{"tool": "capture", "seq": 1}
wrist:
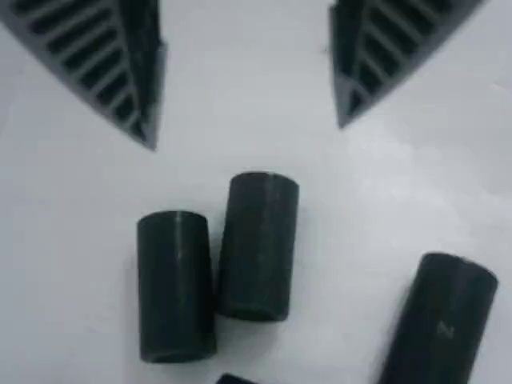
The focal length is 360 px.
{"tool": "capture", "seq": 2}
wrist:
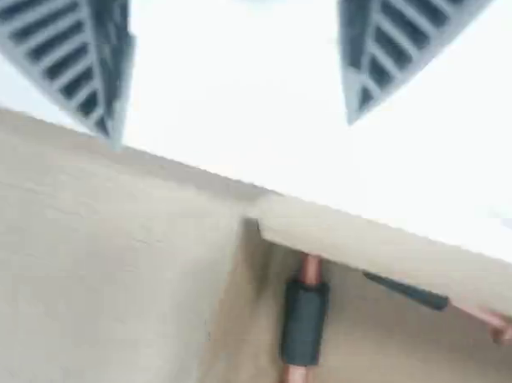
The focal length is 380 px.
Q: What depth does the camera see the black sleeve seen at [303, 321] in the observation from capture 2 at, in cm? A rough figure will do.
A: 24cm
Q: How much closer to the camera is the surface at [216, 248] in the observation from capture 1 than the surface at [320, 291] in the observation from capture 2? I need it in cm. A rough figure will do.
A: 4cm
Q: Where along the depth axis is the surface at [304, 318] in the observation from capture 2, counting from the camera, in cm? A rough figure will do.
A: 24cm
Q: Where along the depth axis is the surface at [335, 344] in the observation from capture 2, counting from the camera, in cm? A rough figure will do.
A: 26cm
